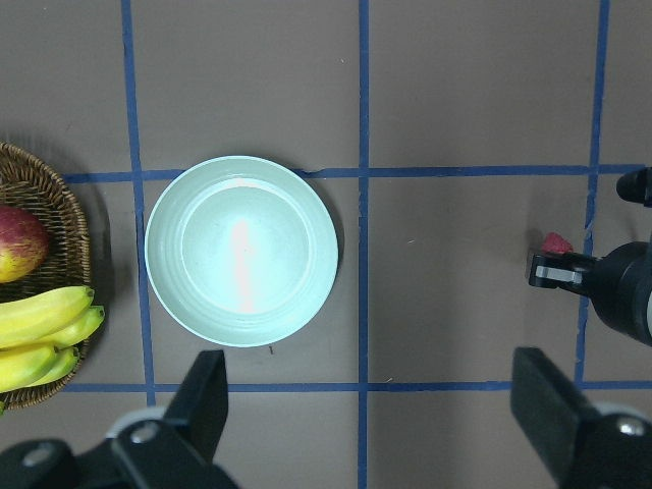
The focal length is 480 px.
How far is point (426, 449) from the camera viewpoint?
0.54 m

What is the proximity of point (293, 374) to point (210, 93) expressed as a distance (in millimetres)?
313

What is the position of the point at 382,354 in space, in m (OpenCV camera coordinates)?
(0.053, 0.122, 0.525)

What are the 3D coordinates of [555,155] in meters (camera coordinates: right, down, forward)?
(0.229, -0.090, 0.492)

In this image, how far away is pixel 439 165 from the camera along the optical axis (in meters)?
0.49

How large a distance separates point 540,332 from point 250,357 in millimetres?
319

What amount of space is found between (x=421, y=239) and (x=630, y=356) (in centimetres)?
26.7

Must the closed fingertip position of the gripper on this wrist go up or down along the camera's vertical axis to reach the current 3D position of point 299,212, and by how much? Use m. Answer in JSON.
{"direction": "up", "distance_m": 0.070}

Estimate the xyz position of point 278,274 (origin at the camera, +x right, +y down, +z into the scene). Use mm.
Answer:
(-59, 34, 506)

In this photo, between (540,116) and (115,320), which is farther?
(115,320)

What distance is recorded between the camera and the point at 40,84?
1.598ft

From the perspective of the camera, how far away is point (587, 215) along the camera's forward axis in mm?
501

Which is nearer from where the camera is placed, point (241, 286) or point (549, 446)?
point (549, 446)

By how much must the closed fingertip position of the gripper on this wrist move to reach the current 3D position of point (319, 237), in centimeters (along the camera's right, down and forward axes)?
(-2.7, -4.4, 33.4)

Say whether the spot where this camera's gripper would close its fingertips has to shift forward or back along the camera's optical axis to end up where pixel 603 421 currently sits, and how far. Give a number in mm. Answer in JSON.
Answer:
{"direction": "back", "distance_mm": 54}

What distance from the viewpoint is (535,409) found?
0.13 m

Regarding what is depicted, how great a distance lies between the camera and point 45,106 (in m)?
0.49

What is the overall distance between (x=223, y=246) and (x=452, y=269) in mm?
245

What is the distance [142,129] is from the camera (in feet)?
1.61

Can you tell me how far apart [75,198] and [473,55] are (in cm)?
42.1

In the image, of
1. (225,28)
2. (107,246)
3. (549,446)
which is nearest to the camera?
(549,446)

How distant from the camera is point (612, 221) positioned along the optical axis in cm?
50.1

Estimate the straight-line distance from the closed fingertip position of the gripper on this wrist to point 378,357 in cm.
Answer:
37.8

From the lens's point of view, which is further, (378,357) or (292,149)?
(378,357)

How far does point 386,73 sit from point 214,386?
41.8cm

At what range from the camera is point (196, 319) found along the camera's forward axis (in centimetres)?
50.4

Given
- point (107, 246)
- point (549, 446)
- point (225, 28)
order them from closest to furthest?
point (549, 446), point (225, 28), point (107, 246)
